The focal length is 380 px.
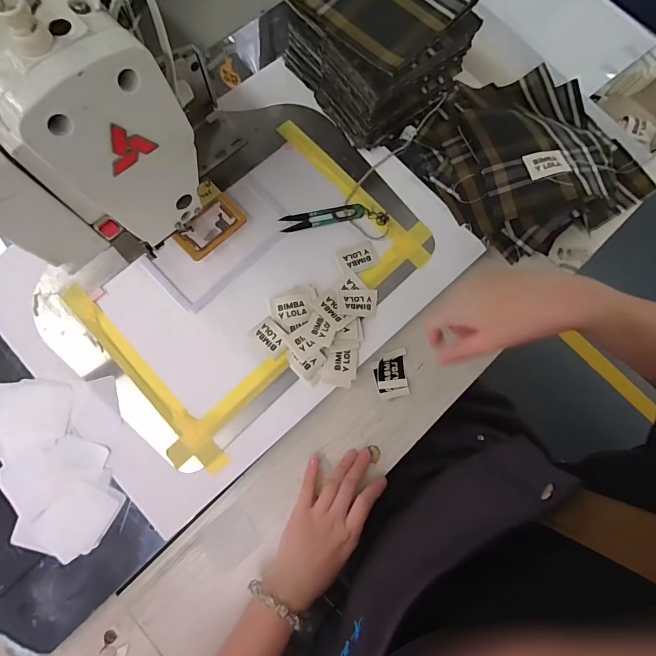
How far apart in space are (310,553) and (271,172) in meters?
0.446

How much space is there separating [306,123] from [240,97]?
0.338ft

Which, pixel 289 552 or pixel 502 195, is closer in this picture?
pixel 289 552

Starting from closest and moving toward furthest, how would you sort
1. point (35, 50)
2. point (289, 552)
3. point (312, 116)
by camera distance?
1. point (35, 50)
2. point (289, 552)
3. point (312, 116)

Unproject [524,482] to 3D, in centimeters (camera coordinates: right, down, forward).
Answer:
(13.5, 10.6, 26.5)

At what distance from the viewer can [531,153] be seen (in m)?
0.472

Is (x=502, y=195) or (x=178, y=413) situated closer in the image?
(x=178, y=413)

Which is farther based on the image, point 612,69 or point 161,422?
point 612,69

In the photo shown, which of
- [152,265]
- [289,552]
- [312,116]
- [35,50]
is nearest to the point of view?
[35,50]

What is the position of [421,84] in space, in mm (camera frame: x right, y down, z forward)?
(111, -287, 454)

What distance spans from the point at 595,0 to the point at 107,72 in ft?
2.253

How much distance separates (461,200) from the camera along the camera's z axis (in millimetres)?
491

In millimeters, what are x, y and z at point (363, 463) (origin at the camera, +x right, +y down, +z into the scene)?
(39, 151, 427)

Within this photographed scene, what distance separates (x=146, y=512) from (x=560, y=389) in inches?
19.36

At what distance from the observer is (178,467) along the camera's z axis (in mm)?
413

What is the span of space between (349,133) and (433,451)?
1.402ft

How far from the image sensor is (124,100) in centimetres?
24.9

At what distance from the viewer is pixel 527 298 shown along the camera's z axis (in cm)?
30.8

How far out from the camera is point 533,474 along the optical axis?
10.38 inches

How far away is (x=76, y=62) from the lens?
0.221 metres

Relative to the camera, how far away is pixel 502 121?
496mm

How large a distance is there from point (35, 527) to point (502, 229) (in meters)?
0.624

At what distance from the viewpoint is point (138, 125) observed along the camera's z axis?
0.871 ft
